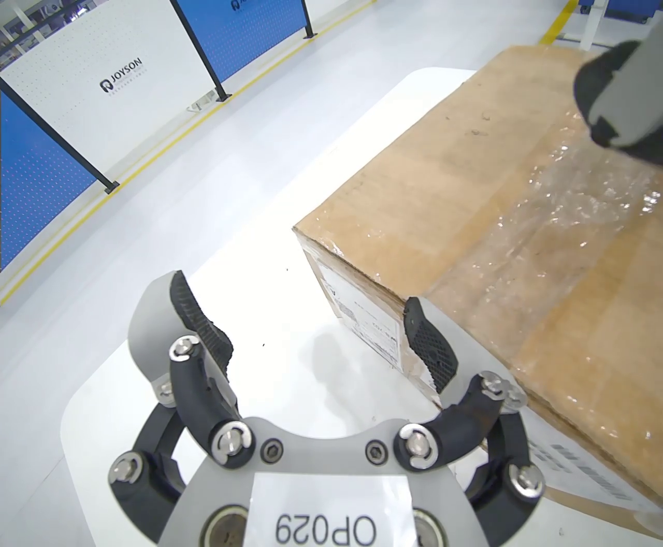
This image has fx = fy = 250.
Of the surface at (x=184, y=235) and the surface at (x=308, y=99), the shallower in depth is the surface at (x=184, y=235).
The depth of the surface at (x=152, y=184) is one hundred ninety-six centimetres.
Measured from the camera, the closer of the surface at (x=379, y=386) and the surface at (x=91, y=119) is the surface at (x=379, y=386).
The distance separating the surface at (x=379, y=386) and the surface at (x=117, y=224) is roughly two hundred twenty-nine centimetres.
